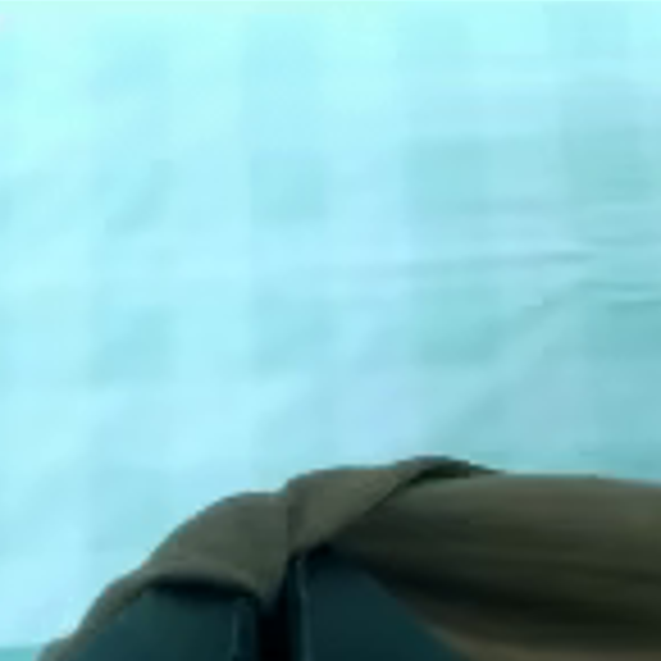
Compute the depth of the surface at x=120, y=152 in camera coordinates.
(A) 0.272m (B) 0.534m
(B) 0.534m
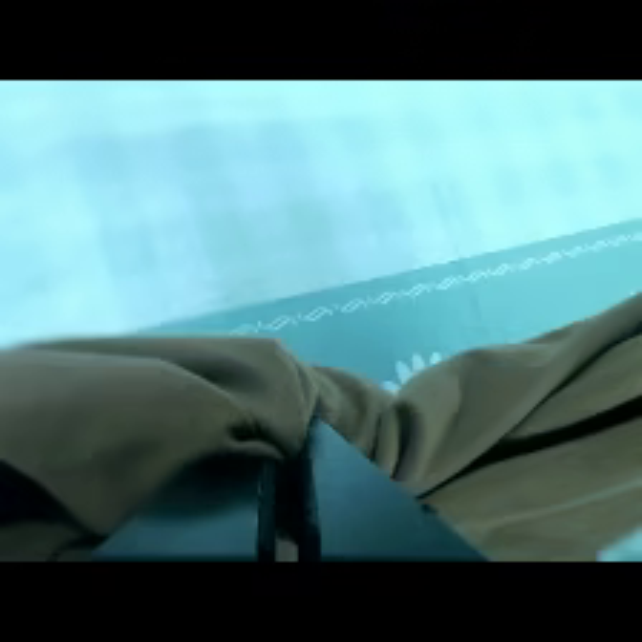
Compute the depth of the surface at x=24, y=107 in camera coordinates.
(A) 0.498m (B) 0.709m (C) 0.350m (D) 0.246m
(A) 0.498m
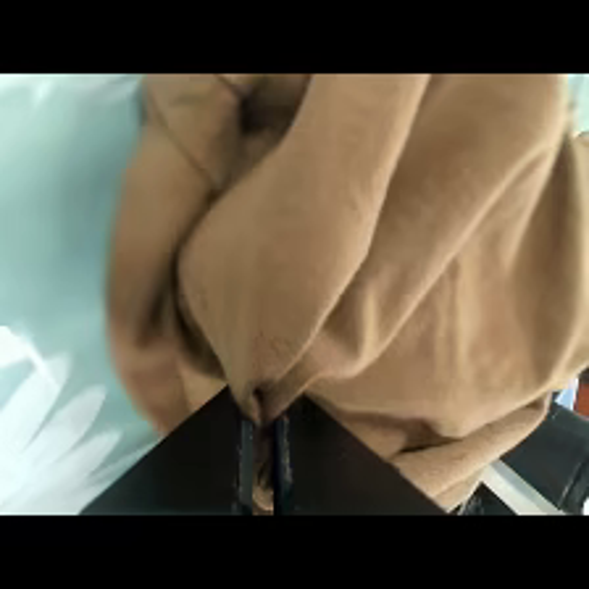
Compute the depth of the surface at x=88, y=114 in camera coordinates.
(A) 0.146m (B) 0.988m (C) 0.276m (D) 0.522m
(A) 0.146m
